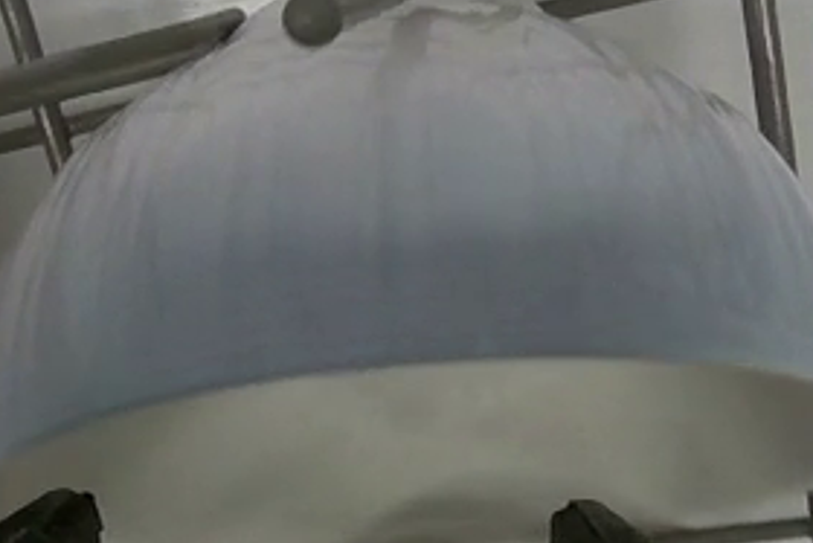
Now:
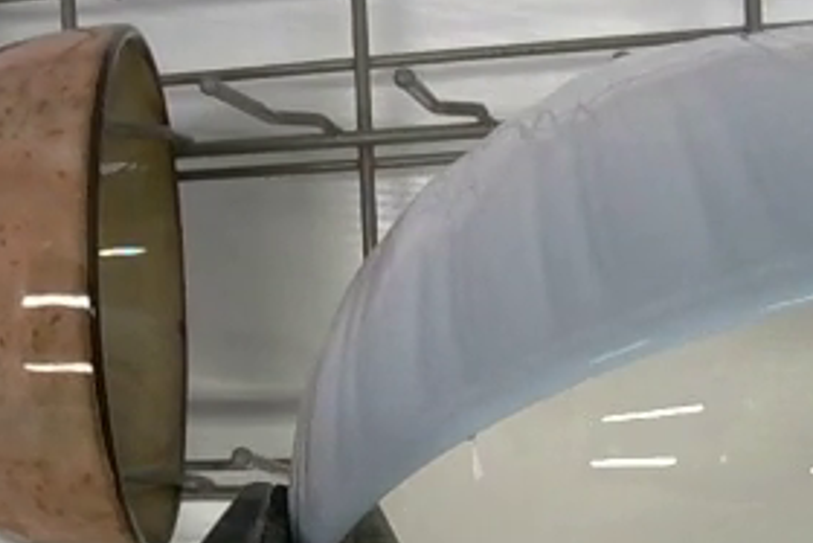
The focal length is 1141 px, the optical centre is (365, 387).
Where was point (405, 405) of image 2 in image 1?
moved
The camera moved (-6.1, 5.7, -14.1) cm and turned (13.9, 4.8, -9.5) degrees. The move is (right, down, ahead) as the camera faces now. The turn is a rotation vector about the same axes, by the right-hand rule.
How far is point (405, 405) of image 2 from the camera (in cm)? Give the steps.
In image 1: it moved, so can't triangulate
Depth by eye ≈ 10.6 cm
